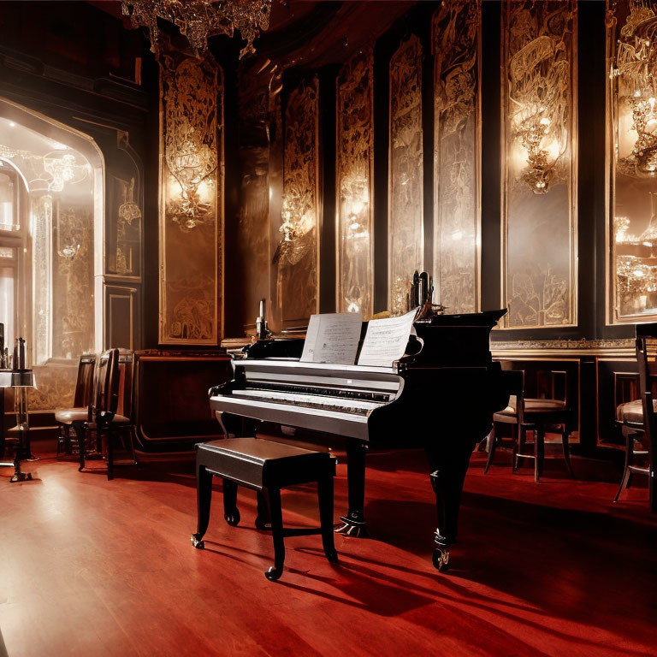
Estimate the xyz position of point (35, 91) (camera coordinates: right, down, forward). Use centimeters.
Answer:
(-316, -255, 633)

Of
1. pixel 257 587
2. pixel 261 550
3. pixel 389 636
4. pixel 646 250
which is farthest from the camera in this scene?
pixel 646 250

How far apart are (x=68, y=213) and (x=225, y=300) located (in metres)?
2.62

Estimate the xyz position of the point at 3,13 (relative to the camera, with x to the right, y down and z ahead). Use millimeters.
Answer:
(-3388, -3290, 6137)

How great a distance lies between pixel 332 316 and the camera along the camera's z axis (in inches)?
135

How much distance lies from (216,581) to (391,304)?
448 cm

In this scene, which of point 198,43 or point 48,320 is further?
point 48,320

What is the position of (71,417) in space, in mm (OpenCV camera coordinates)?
(-2311, 804, 5285)

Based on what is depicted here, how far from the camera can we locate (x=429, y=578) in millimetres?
2586

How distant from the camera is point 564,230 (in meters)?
5.20

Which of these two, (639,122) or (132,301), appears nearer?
(639,122)

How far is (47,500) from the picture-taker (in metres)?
4.13

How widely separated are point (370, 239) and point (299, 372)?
12.8ft

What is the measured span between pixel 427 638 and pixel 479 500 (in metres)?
2.10

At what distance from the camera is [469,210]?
235 inches

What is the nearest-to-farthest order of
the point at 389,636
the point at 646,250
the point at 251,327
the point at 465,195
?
1. the point at 389,636
2. the point at 646,250
3. the point at 465,195
4. the point at 251,327

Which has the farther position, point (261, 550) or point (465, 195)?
point (465, 195)

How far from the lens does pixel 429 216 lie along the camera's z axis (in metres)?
6.39

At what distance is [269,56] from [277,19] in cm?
43

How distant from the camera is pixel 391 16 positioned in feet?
21.6

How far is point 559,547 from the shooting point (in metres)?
3.02

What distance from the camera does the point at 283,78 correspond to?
7.89 meters

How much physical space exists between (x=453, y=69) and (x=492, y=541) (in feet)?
16.1
